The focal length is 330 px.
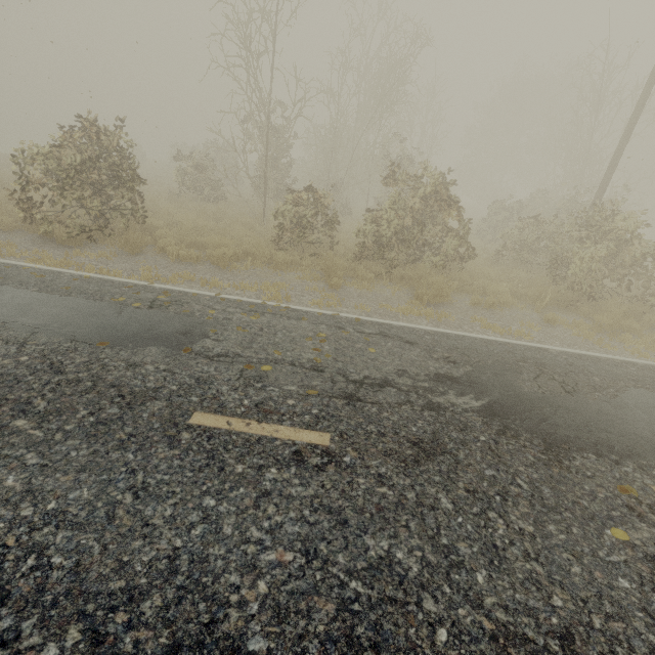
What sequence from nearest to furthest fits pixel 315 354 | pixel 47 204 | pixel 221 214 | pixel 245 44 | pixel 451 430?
pixel 451 430
pixel 315 354
pixel 245 44
pixel 47 204
pixel 221 214

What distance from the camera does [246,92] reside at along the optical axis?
12.4 meters

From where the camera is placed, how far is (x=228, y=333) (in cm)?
531

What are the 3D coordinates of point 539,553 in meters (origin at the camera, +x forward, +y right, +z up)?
(2.71, 1.76, -1.87)

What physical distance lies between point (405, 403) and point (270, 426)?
5.80 ft

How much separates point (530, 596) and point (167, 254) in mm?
9851

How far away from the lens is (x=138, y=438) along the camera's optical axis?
10.4 feet

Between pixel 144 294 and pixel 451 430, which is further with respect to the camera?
pixel 144 294

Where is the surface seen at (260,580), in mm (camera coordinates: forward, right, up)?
(2273, -465, -1758)

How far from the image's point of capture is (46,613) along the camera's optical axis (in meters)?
1.99

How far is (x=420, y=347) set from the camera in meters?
5.81

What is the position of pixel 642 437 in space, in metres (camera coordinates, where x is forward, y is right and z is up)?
(4.27, 4.10, -1.43)

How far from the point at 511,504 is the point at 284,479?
2.15m

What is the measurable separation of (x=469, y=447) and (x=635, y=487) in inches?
67.6

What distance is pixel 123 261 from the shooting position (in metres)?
8.33

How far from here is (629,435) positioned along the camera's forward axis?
427 cm

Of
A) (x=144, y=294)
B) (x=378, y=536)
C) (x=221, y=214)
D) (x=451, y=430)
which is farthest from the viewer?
(x=221, y=214)

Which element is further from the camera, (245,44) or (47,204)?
(47,204)

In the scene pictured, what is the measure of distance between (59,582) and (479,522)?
124 inches

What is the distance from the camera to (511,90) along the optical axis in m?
33.5

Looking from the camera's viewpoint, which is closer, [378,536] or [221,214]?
[378,536]
